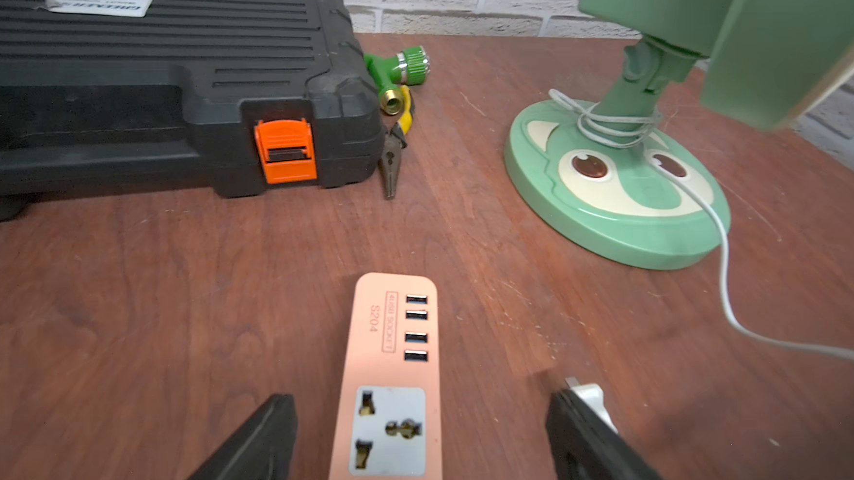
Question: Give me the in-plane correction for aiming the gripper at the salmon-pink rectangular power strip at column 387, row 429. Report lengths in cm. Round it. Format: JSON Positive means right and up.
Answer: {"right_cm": -2, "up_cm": -6}

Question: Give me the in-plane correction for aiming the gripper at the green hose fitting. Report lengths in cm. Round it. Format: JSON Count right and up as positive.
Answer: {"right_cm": -3, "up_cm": 6}

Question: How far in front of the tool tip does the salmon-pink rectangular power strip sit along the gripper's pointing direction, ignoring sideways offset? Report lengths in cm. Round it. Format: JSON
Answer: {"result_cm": 3}

